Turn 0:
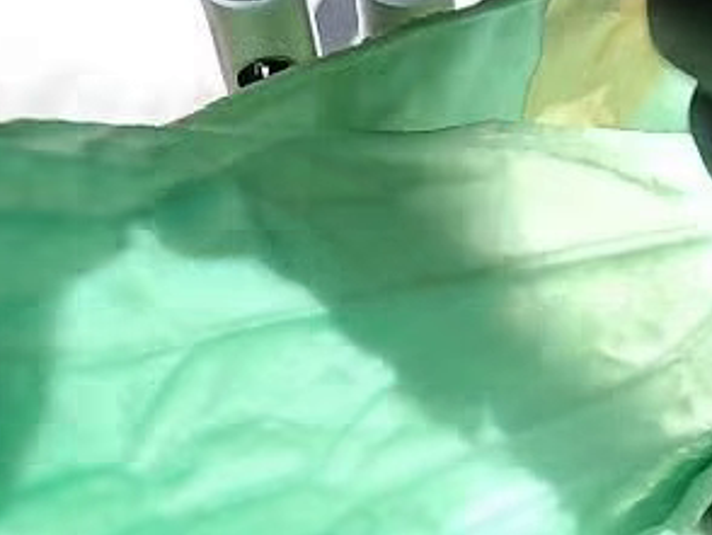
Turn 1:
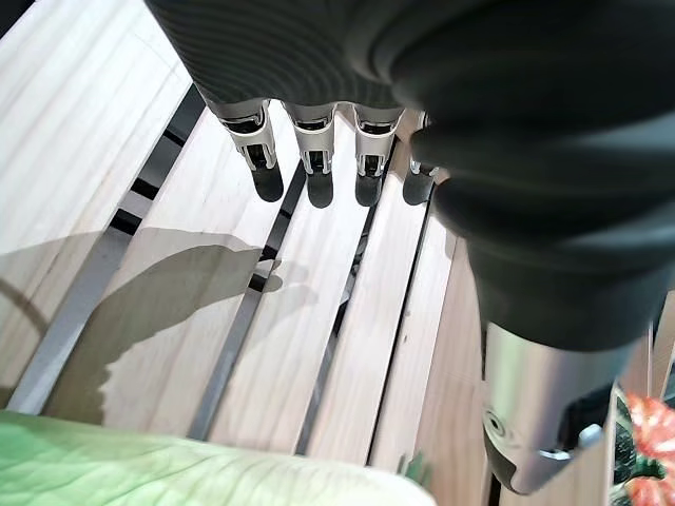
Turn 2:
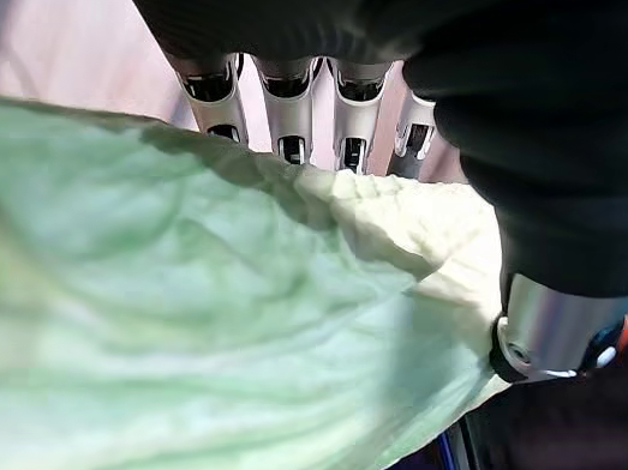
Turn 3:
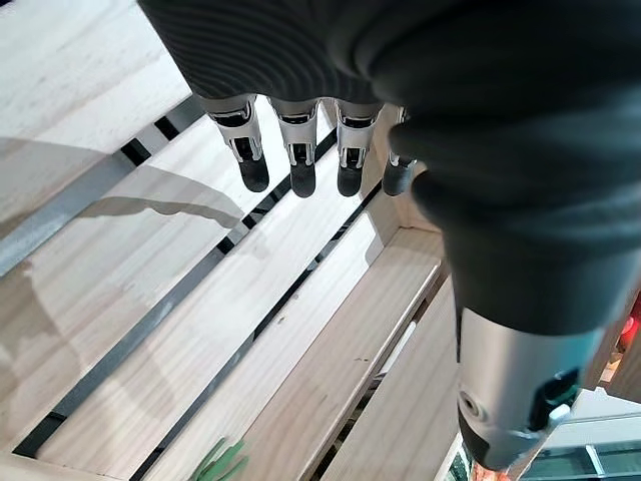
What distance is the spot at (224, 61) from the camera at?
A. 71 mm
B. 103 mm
A. 71 mm
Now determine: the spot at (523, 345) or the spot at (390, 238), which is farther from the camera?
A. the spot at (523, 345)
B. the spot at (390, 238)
B. the spot at (390, 238)
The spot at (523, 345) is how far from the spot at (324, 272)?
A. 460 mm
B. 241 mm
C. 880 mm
B. 241 mm
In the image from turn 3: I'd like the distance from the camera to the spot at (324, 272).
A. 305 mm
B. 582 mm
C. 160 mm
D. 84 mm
A. 305 mm
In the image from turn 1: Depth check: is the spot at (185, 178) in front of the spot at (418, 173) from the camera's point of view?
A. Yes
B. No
B. No
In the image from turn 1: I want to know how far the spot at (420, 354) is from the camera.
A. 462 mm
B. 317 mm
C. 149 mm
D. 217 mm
B. 317 mm
